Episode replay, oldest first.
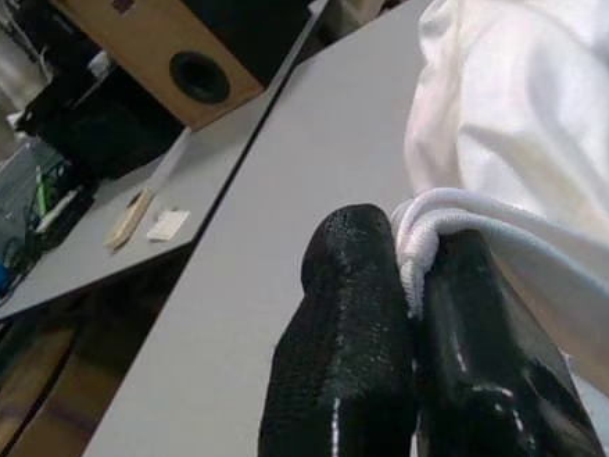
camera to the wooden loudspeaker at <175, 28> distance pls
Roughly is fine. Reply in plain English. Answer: About 938 millimetres.
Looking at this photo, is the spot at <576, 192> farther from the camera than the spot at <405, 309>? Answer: Yes
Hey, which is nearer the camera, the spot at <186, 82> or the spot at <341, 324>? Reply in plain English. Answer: Looks like the spot at <341, 324>.
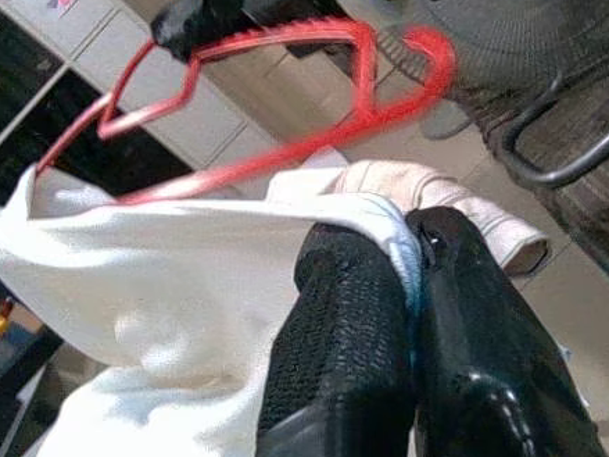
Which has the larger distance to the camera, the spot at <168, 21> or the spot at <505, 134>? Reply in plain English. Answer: The spot at <505, 134> is further away.
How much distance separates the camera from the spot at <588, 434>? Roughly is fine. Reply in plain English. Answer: Roughly 63 millimetres from the viewpoint.
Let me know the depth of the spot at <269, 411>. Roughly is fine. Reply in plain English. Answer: It's about 62 millimetres away.
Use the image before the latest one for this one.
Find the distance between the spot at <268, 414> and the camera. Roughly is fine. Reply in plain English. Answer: About 64 millimetres.
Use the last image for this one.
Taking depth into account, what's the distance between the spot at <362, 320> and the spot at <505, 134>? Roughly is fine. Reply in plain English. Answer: They're about 988 millimetres apart.
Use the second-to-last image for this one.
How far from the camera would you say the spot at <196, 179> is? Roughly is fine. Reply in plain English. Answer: Looks like 907 millimetres.
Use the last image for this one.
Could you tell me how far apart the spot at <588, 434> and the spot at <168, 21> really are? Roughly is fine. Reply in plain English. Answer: Straight line: 238 millimetres.
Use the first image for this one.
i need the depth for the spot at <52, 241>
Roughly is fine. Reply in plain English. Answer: Depth: 1300 millimetres.
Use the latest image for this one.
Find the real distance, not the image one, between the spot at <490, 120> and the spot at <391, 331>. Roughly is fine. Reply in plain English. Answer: Roughly 1066 millimetres in a straight line.
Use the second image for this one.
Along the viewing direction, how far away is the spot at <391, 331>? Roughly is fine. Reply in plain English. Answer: 63 millimetres or so.
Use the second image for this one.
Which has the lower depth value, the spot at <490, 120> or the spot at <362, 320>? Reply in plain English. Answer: The spot at <362, 320> is in front.
